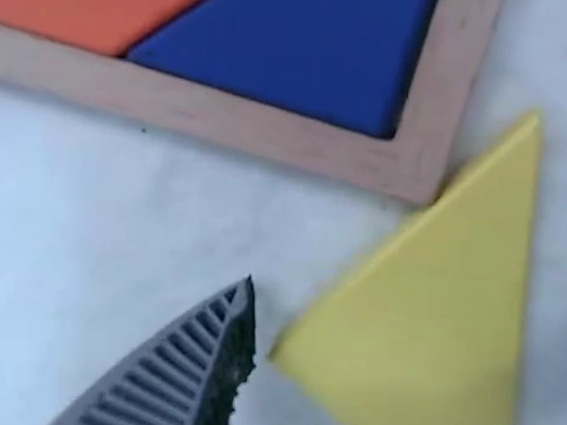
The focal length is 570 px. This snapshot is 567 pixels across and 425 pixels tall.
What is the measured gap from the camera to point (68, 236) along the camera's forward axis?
13.1 cm

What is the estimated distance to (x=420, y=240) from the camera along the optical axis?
11.3 centimetres

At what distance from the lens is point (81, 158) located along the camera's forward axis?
4.90 inches

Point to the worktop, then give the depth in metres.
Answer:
(35, 225), 0.132 metres

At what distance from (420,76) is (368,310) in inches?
1.95

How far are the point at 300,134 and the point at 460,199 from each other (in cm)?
3.3

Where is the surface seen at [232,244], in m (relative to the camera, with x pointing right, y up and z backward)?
(-0.011, -0.007, -0.124)

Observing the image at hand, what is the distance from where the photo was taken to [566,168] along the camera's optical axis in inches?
4.12

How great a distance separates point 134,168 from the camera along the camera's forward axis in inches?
4.83

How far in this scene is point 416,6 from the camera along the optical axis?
0.097m

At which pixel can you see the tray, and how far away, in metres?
(199,115), 0.110 metres

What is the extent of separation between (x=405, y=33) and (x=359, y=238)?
4.2cm

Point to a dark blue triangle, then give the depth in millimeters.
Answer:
[326,23], 100 millimeters

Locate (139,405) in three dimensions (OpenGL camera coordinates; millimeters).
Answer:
(-23, -31, -91)

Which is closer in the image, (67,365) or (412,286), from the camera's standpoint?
(412,286)

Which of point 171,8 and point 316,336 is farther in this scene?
point 316,336

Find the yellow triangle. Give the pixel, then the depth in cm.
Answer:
[426,362], 12.2 cm

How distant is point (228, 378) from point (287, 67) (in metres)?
0.058

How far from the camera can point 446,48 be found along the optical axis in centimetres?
9.9

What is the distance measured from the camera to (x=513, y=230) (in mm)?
109
